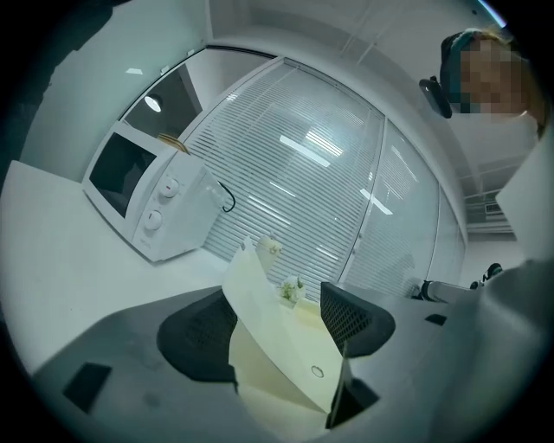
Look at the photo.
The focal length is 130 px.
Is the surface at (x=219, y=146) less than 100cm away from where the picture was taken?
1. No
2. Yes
2
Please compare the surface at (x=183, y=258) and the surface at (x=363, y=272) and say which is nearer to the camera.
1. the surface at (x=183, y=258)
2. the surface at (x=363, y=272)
1
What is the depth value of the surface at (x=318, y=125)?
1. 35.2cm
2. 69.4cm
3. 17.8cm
2
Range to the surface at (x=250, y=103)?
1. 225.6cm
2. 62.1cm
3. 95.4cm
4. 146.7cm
2
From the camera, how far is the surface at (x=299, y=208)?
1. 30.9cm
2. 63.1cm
2
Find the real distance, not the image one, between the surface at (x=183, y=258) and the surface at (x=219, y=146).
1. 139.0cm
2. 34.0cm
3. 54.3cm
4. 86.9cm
3
